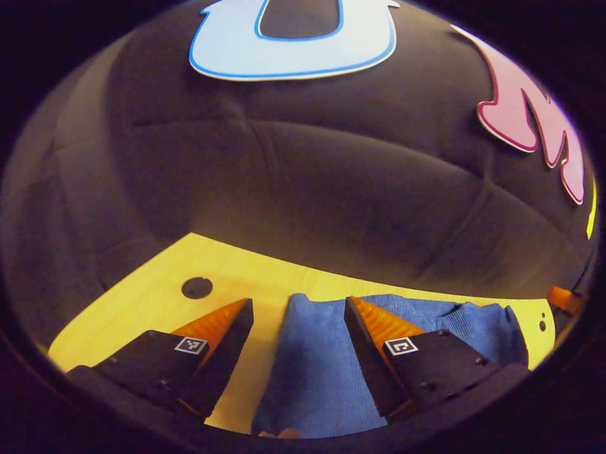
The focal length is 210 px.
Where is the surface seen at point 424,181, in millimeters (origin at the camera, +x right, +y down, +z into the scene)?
(147, -63, 208)

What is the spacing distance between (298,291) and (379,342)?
0.854 feet

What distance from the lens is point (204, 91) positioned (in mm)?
196

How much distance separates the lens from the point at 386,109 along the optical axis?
169 mm

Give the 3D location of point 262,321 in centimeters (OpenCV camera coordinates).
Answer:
(-6.3, 16.8, 27.9)

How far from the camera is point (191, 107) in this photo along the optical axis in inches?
8.56

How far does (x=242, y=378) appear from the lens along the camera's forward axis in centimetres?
18.4

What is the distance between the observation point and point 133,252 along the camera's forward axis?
419 millimetres

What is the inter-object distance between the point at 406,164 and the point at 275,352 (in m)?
0.327

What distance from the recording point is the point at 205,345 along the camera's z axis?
0.070 metres

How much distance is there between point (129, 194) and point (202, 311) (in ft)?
1.284

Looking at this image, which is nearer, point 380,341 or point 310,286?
point 380,341

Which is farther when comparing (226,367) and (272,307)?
(272,307)

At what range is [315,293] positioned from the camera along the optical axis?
0.328m

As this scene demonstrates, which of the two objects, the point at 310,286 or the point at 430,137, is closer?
the point at 430,137

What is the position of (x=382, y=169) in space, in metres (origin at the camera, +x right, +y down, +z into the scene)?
(0.095, -0.077, 0.218)

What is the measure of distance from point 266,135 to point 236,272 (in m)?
0.273

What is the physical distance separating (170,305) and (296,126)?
36.0 cm

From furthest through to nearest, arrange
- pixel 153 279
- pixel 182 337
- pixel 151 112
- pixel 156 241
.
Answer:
pixel 156 241, pixel 153 279, pixel 151 112, pixel 182 337

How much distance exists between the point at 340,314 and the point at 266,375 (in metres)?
0.154

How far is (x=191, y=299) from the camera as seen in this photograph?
0.932 ft

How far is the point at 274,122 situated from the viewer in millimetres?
214

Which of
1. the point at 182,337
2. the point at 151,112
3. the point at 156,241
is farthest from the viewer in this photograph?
the point at 156,241
